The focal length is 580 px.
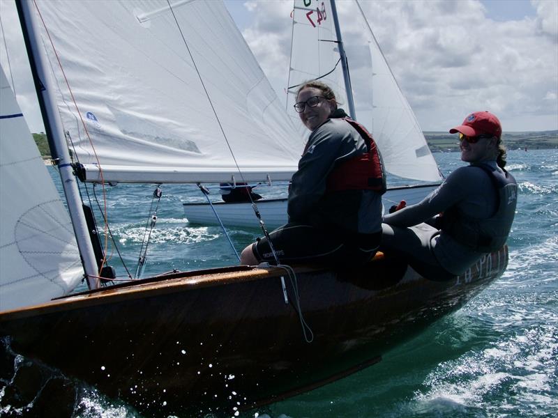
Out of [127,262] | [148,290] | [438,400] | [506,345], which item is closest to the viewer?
[148,290]

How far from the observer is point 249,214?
9.85 meters

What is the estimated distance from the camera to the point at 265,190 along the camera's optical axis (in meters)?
15.6

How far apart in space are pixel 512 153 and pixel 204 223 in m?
63.5

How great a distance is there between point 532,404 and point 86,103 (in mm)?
2826

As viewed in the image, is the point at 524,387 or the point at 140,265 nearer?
the point at 524,387

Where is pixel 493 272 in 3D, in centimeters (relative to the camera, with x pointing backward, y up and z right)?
(-387, -42, 144)

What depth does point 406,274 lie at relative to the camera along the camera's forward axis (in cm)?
313

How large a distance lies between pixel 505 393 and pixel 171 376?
5.34 ft

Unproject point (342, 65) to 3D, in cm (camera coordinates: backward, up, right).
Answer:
(-1034, 258, 113)

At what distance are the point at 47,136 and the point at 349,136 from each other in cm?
161

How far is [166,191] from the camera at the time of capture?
55.5 feet

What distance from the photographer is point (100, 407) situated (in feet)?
7.44

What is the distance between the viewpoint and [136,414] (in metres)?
2.34

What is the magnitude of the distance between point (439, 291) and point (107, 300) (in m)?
1.97

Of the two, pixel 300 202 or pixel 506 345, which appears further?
pixel 506 345

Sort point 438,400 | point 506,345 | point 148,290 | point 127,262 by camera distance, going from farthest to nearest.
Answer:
1. point 127,262
2. point 506,345
3. point 438,400
4. point 148,290

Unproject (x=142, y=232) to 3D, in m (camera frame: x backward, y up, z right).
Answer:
(-8.72, -0.35, -2.06)

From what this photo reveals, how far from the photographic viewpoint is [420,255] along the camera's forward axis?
3.09m

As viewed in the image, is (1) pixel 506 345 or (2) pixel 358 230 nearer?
(2) pixel 358 230

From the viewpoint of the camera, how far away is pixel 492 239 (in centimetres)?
293

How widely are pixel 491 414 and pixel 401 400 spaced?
407 millimetres

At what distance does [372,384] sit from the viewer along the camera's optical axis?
9.71ft
